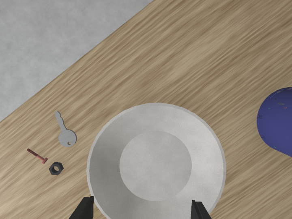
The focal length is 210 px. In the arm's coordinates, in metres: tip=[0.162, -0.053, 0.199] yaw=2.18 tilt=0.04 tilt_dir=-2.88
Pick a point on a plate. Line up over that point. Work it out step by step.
Plate: at (155, 163)
Going straight down, the gripper lands at: (143, 154)
Offset right in the picture ≈ 0.014 m
Offset up in the picture ≈ -0.011 m
Picture right, in the arm's axes = (cos(yaw), sin(yaw)) = (cos(2.18), sin(2.18)) = (-0.572, 0.820)
Picture up, in the arm's axes = (-sin(yaw), cos(yaw)) = (-0.820, -0.572)
Move = offset right · picture right + offset up · picture up = 0.014 · (-0.572, 0.820) + (-0.011) · (-0.820, -0.572) = (0.001, 0.018) m
Goal = tip + move = (0.162, -0.053) + (0.001, 0.018) = (0.163, -0.035) m
Distance to move = √(0.001² + 0.018²) = 0.018 m
Lined up before moving (within 0.02 m)? 0.018 < 0.02, so yes
